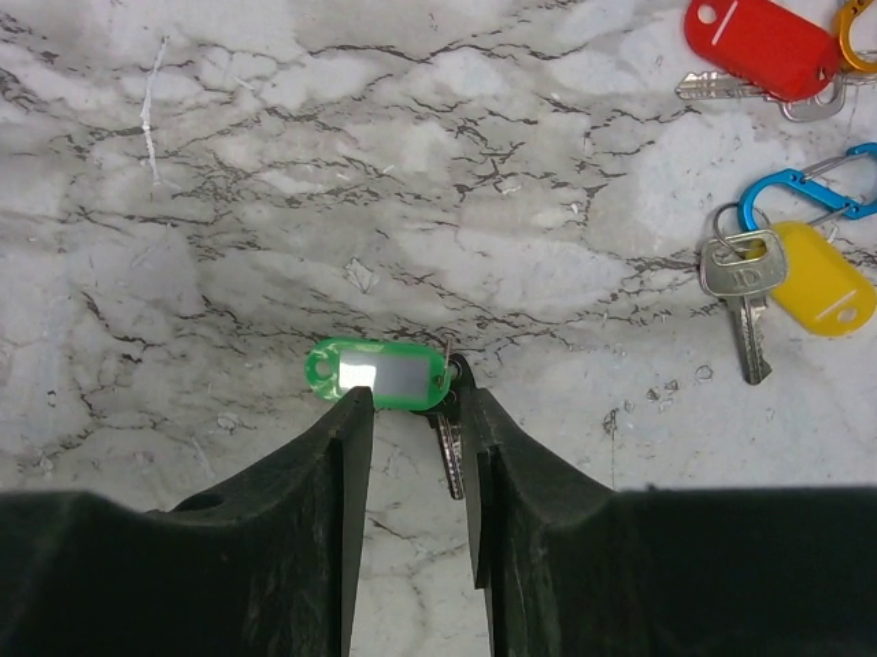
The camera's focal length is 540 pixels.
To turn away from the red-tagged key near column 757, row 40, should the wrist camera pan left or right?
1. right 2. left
2. left
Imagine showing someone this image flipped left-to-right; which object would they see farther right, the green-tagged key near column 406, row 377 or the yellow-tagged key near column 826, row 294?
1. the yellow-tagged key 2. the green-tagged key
2. the green-tagged key
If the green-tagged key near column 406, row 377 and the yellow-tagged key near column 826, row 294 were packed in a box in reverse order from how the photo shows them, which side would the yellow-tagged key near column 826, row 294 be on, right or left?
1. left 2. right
1. left
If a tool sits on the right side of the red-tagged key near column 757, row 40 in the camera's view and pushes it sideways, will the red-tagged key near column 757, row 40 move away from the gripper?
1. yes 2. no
2. no
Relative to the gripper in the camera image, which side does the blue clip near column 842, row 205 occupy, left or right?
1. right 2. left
1. right
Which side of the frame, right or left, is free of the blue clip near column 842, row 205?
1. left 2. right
1. left
